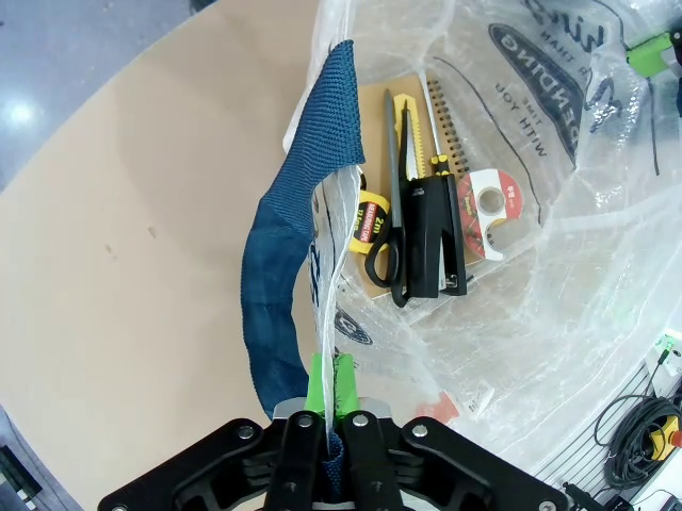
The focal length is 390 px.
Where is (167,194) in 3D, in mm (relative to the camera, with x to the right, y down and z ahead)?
(-183, -71, 378)

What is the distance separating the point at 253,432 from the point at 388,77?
13.95 inches

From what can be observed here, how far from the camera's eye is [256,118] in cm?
37.8

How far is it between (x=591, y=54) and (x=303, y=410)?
24.7 cm

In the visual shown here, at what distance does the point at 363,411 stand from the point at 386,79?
338 mm

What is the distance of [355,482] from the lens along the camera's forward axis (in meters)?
0.08

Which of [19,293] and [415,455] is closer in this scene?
[415,455]

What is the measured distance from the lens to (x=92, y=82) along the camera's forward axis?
1.11 meters

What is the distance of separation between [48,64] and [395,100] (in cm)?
156.3

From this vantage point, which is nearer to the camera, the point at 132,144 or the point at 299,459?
the point at 299,459

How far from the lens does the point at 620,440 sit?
60.9 centimetres

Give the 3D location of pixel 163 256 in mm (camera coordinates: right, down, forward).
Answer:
(-187, -5, 381)

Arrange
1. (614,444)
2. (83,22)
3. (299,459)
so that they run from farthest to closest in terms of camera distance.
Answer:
1. (83,22)
2. (614,444)
3. (299,459)

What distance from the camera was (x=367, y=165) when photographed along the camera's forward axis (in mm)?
358

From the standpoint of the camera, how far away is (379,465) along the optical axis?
0.08m

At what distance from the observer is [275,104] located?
0.38 m

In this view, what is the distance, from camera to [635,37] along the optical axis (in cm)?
13.6

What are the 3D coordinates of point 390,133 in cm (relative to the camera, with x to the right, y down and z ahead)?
(4.7, -11.9, 34.4)

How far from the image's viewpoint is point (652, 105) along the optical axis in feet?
0.50

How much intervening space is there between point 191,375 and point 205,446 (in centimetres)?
33.7

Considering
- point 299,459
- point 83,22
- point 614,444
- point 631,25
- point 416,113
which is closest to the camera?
point 299,459

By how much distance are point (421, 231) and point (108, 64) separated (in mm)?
1400

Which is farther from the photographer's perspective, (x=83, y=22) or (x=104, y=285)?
(x=83, y=22)
